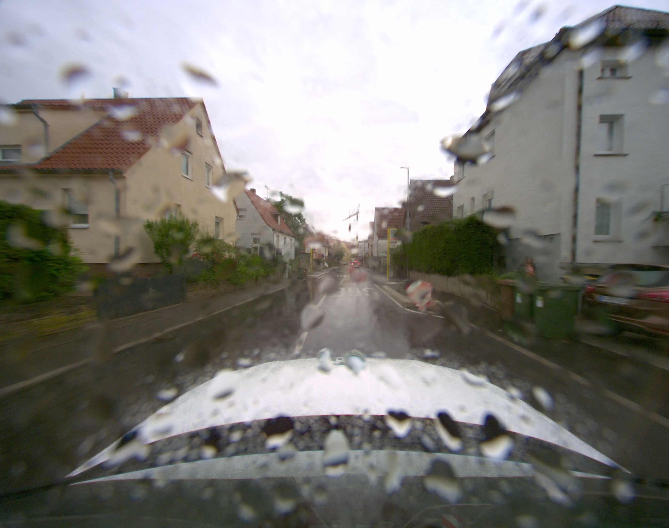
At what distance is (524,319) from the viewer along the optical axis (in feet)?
18.1

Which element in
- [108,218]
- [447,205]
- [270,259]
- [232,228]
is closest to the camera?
[108,218]

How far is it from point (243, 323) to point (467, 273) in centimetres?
1195

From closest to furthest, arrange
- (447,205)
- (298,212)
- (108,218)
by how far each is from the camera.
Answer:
(108,218)
(447,205)
(298,212)

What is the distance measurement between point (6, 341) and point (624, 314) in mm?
10852

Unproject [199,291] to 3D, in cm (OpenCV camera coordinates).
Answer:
(-538, 111, 968)

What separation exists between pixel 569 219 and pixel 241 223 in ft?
79.7

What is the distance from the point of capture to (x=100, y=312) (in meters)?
5.93

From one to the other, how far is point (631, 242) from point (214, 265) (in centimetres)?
1517

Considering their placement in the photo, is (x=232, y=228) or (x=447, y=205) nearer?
(x=232, y=228)

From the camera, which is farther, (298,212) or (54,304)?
(298,212)

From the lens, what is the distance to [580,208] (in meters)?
7.85

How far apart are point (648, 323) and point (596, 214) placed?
5.67 metres

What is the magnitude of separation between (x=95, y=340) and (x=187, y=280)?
457 cm

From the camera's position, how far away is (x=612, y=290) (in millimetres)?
4773

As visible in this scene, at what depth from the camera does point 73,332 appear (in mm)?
5222

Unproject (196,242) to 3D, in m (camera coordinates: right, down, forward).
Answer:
(-6.11, -0.86, 10.70)

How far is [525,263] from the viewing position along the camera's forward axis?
336 inches

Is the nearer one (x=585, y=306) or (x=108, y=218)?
(x=585, y=306)

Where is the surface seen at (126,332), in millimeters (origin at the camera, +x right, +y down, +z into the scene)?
(-4583, 1483, 5391)

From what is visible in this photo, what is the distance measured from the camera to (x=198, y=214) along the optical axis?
1282 centimetres

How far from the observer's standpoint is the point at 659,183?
7.68 meters

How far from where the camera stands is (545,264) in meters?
8.51
